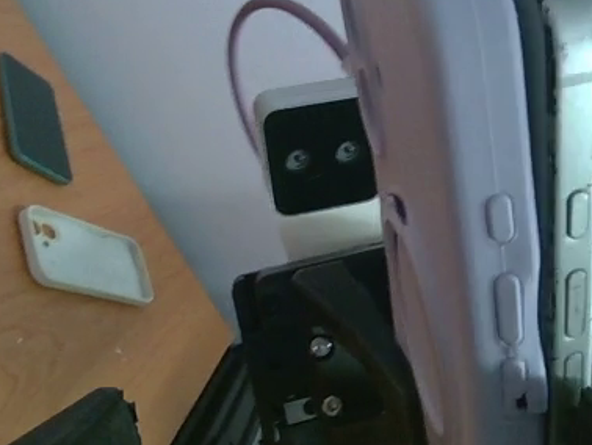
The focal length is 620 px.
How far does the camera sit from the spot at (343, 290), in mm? 197 mm.
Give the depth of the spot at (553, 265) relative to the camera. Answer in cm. 8 cm.
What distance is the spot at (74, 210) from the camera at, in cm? 62 cm.
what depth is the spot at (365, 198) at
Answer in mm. 231 mm.
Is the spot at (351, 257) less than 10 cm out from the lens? No.
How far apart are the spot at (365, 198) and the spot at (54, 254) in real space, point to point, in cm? 40 cm.
